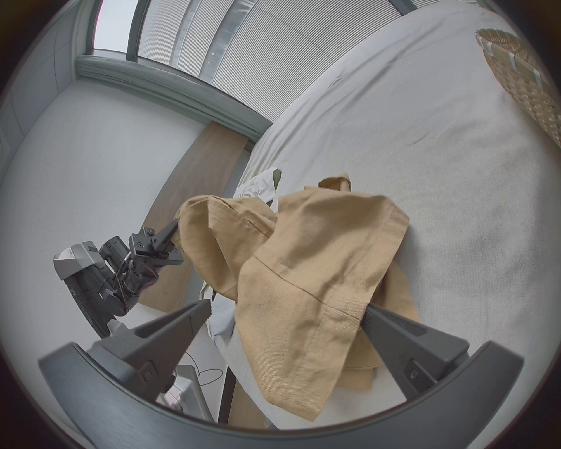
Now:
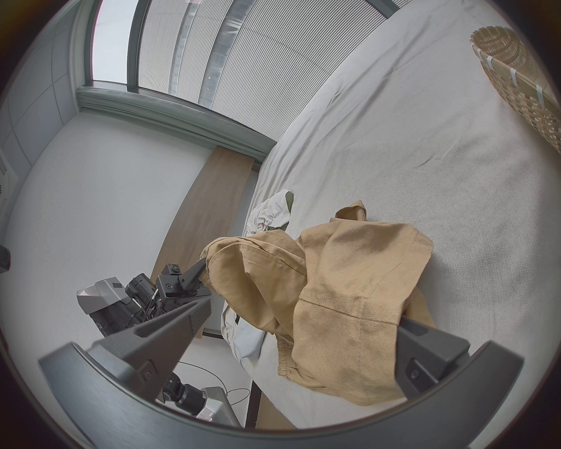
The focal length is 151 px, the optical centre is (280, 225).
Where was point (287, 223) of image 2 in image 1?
[271, 200]
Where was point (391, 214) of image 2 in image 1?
[377, 190]
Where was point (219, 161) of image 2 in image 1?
[212, 136]
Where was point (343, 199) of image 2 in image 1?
[329, 175]
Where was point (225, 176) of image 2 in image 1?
[216, 152]
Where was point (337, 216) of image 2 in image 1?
[319, 186]
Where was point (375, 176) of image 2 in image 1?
[365, 152]
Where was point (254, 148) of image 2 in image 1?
[249, 127]
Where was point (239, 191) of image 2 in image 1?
[229, 169]
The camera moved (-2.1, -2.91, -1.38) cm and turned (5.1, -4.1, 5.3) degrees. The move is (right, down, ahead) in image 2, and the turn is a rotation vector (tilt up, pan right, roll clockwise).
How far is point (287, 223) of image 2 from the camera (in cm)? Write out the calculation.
Same point in image 1: (271, 200)
Lens distortion: small
Corrected for the turn = (271, 200) rotated by (-5.1, 4.1, -5.3) degrees = (280, 214)
Parallax in y = 214 - 223 = -9 px, too small to triangulate
Depth ~ 50.6 cm
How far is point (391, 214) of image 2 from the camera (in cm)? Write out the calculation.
Same point in image 1: (377, 190)
Lens distortion: too large to triangulate
Depth ~ 19.1 cm
